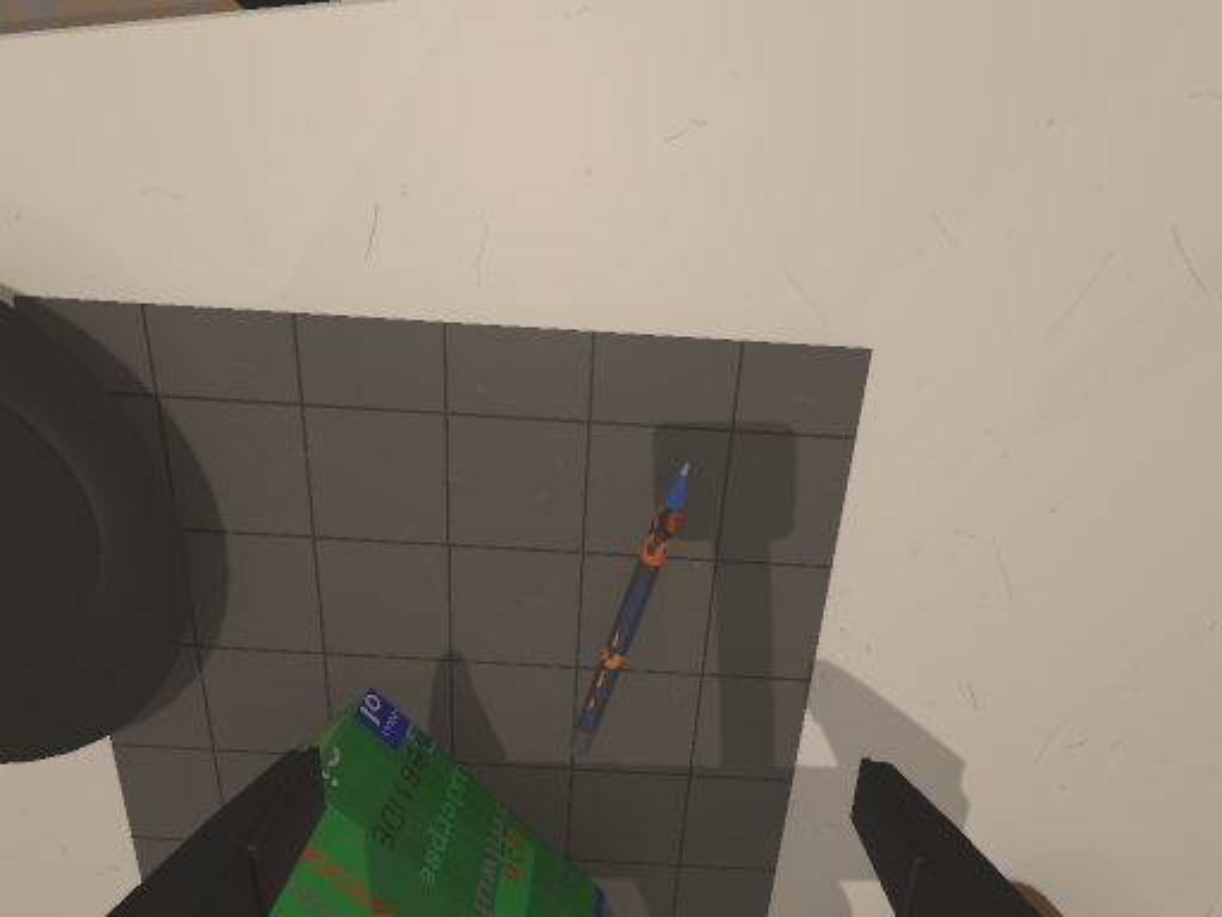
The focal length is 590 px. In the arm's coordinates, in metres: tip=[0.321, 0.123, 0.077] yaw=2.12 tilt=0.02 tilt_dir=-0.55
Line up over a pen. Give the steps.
Pen: at (628, 614)
Going straight down, the gripper lands at: (599, 596)
Error right in the picture ≈ 0.009 m
Error up in the picture ≈ -0.002 m
Picture right, in the arm's axes = (cos(yaw), sin(yaw)) = (cos(2.12), sin(2.12)) = (-0.522, 0.853)
Picture up, in the arm's axes = (-sin(yaw), cos(yaw)) = (-0.853, -0.522)
Move = error right · picture right + error up · picture up = 0.009 · (-0.522, 0.853) + (-0.002) · (-0.853, -0.522) = (-0.003, 0.009) m
New position = tip + move = (0.321, 0.123) + (-0.003, 0.009) = (0.318, 0.132) m
Length of the move = √((-0.003)² + 0.009²) = 0.009 m
Lined up to begin with (within 0.02 m)? 0.009 < 0.02, so yes
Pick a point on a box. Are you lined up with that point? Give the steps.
Box: at (418, 834)
Going straight down, the gripper lands at: (599, 596)
Error right in the picture ≈ -0.053 m
Error up in the picture ≈ -0.064 m
Picture right, in the arm's axes = (cos(yaw), sin(yaw)) = (cos(2.12), sin(2.12)) = (-0.522, 0.853)
Picture up, in the arm's axes = (-sin(yaw), cos(yaw)) = (-0.853, -0.522)
Move = error right · picture right + error up · picture up = -0.053 · (-0.522, 0.853) + (-0.064) · (-0.853, -0.522) = (0.082, -0.012) m
New position = tip + move = (0.321, 0.123) + (0.082, -0.012) = (0.403, 0.111) m
Length of the move = √(0.082² + (-0.012)²) = 0.083 m
Lined up (within 0.02 m)? 0.083 ≥ 0.02, so no
